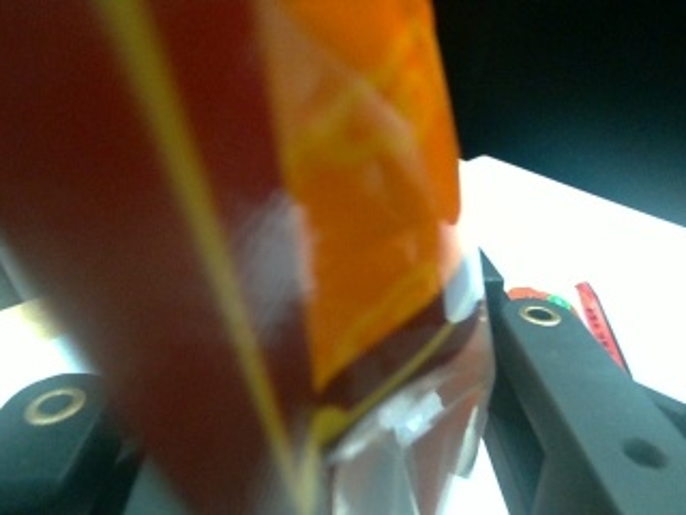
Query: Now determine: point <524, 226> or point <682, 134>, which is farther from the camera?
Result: I'd go with point <682, 134>.
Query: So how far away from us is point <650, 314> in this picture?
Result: 15.6 inches or so.
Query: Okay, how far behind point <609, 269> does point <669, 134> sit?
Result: Around 9.8 inches deeper.
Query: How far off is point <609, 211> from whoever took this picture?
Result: Somewhere near 21.7 inches.
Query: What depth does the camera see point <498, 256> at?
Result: Somewhere near 17.5 inches.
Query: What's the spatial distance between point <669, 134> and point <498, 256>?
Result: Somewhere around 18.1 inches.
